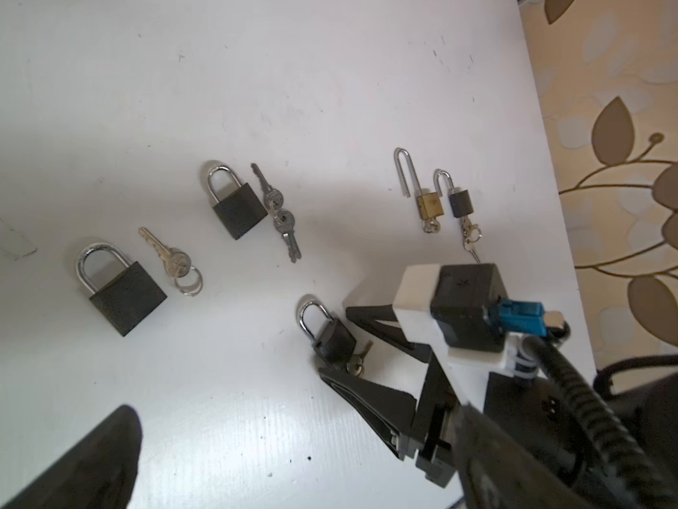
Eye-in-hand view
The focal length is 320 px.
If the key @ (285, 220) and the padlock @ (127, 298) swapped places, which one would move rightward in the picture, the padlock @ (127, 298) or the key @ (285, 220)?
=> The padlock.
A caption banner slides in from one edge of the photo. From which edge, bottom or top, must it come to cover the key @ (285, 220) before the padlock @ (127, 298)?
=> Top.
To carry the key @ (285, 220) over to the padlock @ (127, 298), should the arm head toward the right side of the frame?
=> No.
